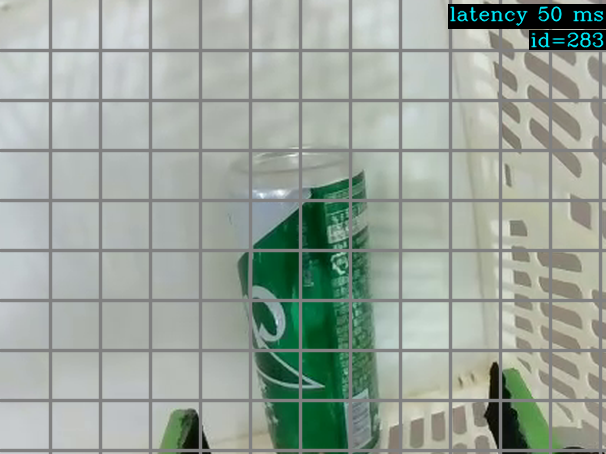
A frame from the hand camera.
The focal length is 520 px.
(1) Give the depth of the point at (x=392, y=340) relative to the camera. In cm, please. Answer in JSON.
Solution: {"estimate_cm": 25.1}
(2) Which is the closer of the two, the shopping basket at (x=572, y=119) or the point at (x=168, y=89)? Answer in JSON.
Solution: {"estimate": "shopping basket at (x=572, y=119)"}
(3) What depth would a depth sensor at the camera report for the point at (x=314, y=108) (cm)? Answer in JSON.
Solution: {"estimate_cm": 21.2}
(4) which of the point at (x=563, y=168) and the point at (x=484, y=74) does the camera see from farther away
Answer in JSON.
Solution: {"estimate": "point at (x=484, y=74)"}
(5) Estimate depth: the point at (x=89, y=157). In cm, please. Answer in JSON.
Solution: {"estimate_cm": 20.6}
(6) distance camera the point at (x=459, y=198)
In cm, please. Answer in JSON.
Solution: {"estimate_cm": 23.2}
